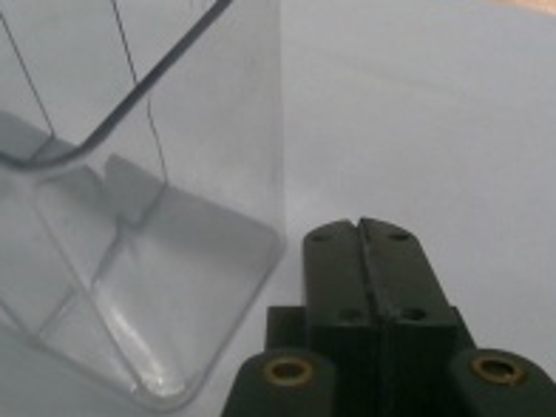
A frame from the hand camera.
Q: Say which is nearer to the lens: the spot at pixel (168, 117) or the spot at pixel (378, 18).
Options: the spot at pixel (168, 117) | the spot at pixel (378, 18)
A: the spot at pixel (168, 117)
Q: Depth to the spot at pixel (163, 319), please.
Options: 12 cm | 2 cm | 3 cm | 6 cm
A: 12 cm
Q: Compute the depth of the spot at pixel (421, 202) in camera coordinates.
Options: 18 cm | 43 cm | 28 cm
A: 18 cm
Q: Distance, the spot at pixel (296, 174) to the spot at pixel (279, 197)? Round it.
A: 4 cm
Q: What is the distance between the camera and the spot at pixel (148, 114)?
Options: 42 cm | 9 cm | 19 cm | 4 cm
A: 9 cm
Q: Does the gap between the lens and the spot at pixel (296, 174) exceed 9 cm?
Options: No | Yes
A: Yes
Q: What's the distance to the spot at pixel (279, 197) from the camera position?
Options: 7 cm | 15 cm | 3 cm | 32 cm
A: 15 cm
